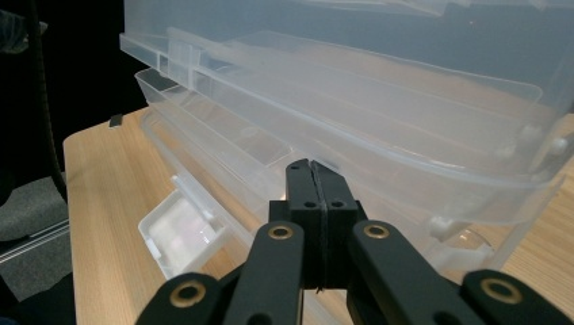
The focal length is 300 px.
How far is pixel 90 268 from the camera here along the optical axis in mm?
284

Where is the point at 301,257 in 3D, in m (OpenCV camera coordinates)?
(0.003, 0.020, 0.060)

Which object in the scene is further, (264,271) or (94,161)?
(94,161)

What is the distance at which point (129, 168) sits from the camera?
1.342 ft

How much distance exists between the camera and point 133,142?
0.46m

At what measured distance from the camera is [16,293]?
103.7 cm

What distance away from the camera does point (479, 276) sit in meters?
0.06

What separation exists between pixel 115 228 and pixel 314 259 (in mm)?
316

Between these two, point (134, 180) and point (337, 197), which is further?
point (134, 180)

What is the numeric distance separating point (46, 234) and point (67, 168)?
110.5cm

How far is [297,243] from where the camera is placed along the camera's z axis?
0.214 ft

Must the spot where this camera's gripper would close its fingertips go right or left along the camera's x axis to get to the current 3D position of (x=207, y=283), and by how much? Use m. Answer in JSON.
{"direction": "left", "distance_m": 0.024}

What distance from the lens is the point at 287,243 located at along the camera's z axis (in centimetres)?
6.6

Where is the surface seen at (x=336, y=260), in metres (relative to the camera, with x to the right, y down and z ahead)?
(0.013, 0.026, 0.078)

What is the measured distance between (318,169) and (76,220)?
0.36 metres

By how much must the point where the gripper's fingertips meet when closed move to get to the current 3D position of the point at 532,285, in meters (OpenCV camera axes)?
(0.176, 0.086, 0.107)

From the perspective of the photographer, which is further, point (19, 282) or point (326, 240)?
point (19, 282)

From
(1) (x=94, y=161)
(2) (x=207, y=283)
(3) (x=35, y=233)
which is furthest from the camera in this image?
(3) (x=35, y=233)

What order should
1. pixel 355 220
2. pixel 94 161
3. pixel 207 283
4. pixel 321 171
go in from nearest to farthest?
1. pixel 207 283
2. pixel 355 220
3. pixel 321 171
4. pixel 94 161

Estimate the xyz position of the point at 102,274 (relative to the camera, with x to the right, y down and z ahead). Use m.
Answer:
(-0.175, 0.106, 0.277)

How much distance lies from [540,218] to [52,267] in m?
1.43

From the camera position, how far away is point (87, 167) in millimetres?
426

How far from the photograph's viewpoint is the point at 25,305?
0.34m

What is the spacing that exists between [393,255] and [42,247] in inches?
60.91

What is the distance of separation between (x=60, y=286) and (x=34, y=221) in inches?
52.15

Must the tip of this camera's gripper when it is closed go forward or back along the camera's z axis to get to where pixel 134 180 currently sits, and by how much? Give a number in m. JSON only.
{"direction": "forward", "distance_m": 0.273}

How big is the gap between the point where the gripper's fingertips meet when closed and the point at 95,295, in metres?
0.26
